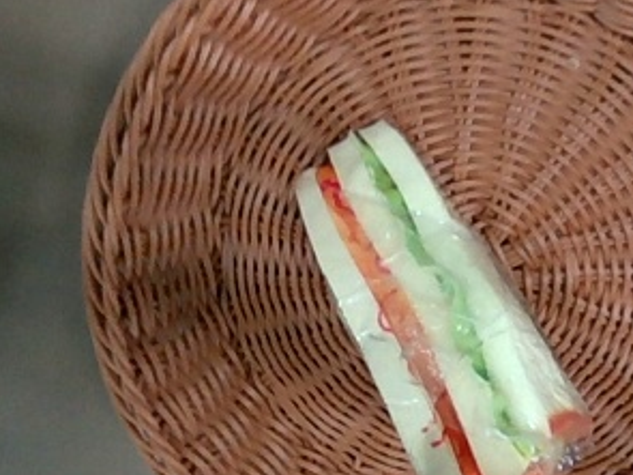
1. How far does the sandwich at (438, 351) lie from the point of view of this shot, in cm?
Around 25.4 centimeters
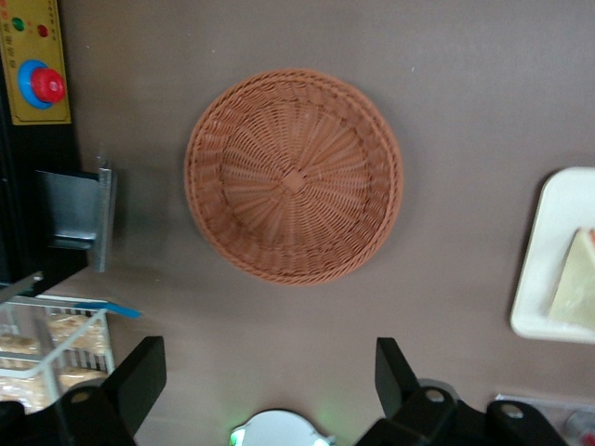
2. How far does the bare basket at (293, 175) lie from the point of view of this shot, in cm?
Around 51.4 centimeters
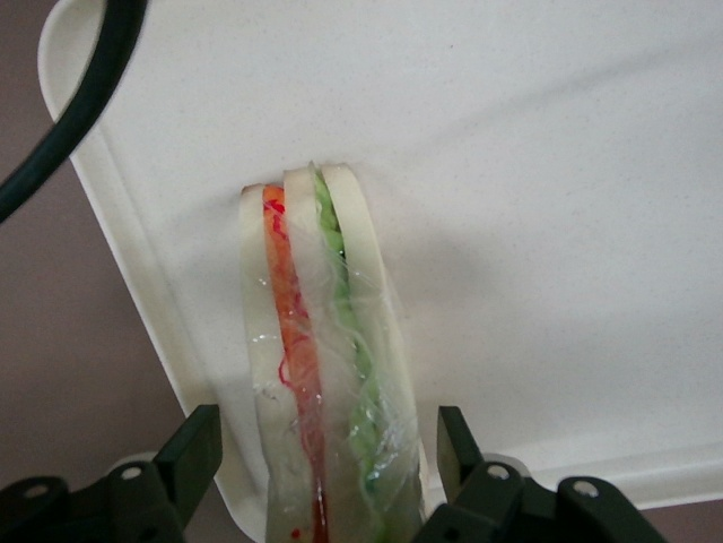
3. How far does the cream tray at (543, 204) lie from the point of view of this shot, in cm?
Around 17.1 centimeters
